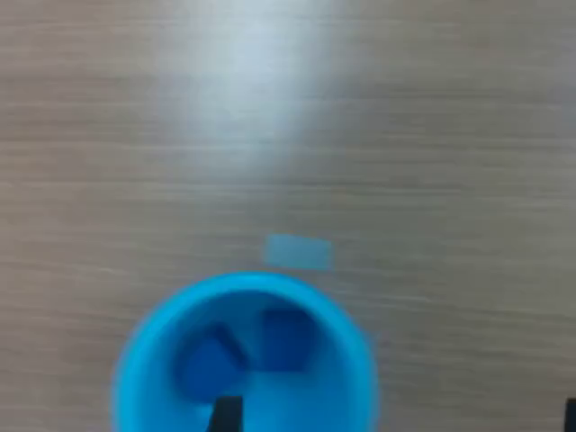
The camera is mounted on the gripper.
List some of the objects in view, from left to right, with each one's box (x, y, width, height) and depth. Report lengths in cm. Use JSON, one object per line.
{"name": "blue bowl", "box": [112, 273, 266, 159], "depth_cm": 23.9}
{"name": "dark blue cube", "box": [176, 326, 70, 76], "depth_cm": 26.0}
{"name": "dark blue cube", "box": [260, 310, 56, 62], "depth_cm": 27.8}
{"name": "light blue tape piece", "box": [264, 234, 69, 37], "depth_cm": 28.5}

